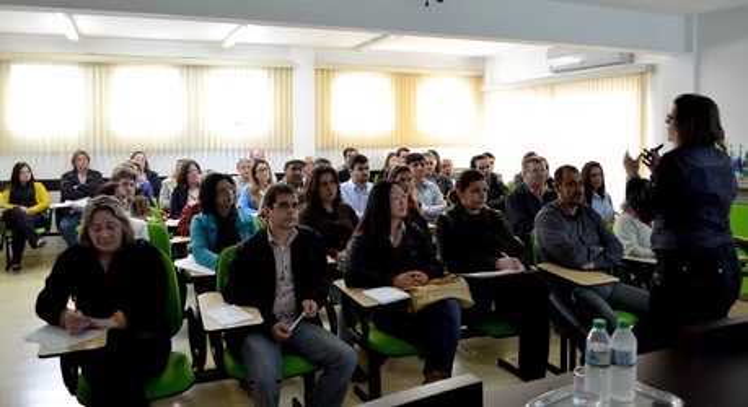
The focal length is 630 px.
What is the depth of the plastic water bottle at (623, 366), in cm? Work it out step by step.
Endpoints: (623, 318), (623, 403)
True size ~ 19.0 cm
Size in the image = 403 - 318 = 85 px
Depth = focal length * true size / size in the image = 630 * 19.0 / 85 = 140.8 cm
